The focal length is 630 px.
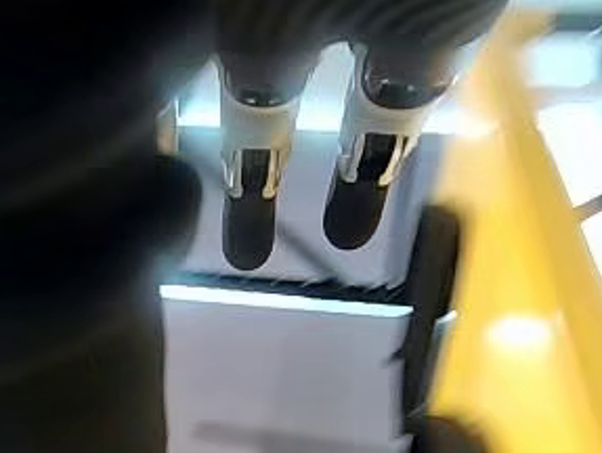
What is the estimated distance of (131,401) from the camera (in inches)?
2.30

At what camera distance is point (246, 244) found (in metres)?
0.208

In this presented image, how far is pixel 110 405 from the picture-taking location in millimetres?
56

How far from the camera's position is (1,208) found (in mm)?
46

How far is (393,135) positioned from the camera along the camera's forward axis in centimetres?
15.9

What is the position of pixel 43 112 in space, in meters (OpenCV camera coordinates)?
(-0.018, -0.008, 0.045)

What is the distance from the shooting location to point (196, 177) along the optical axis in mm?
64

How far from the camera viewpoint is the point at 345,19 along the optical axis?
92 mm

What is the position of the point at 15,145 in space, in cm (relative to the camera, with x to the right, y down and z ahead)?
(-2.0, -0.6, 4.4)

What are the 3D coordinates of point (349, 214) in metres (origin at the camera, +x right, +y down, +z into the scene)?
(0.013, -0.003, 0.189)

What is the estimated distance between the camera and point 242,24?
0.088 meters

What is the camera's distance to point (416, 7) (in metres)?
0.089
